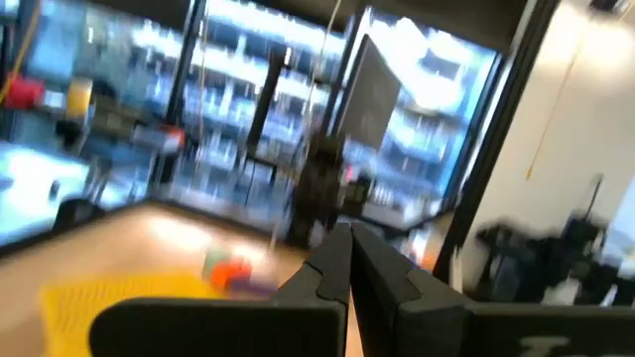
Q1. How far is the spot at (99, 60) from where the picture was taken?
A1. 3.43 meters

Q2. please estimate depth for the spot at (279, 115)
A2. 3.40 meters

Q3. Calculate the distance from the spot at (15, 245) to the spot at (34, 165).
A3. 3.65 meters

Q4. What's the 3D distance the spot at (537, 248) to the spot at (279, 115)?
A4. 2.93 meters

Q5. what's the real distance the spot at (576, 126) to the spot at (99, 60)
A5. 4.83 meters

